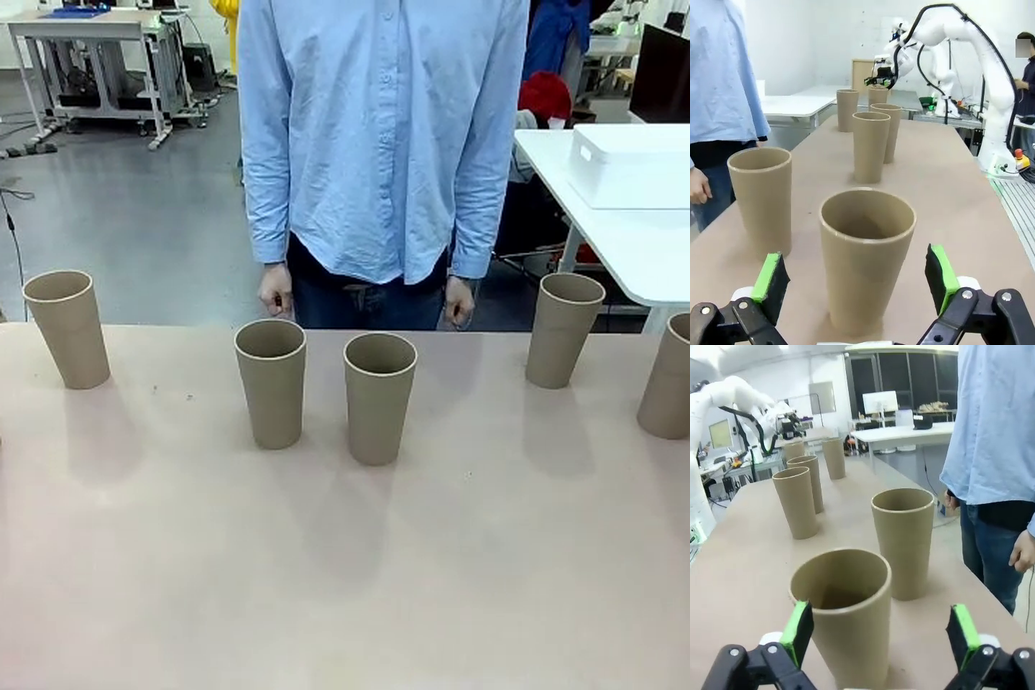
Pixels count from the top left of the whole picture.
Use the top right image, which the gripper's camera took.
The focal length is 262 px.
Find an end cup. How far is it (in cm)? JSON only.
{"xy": [866, 252], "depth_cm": 19.4}
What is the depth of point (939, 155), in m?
0.80
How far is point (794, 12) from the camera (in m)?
2.58
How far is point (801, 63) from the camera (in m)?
3.02
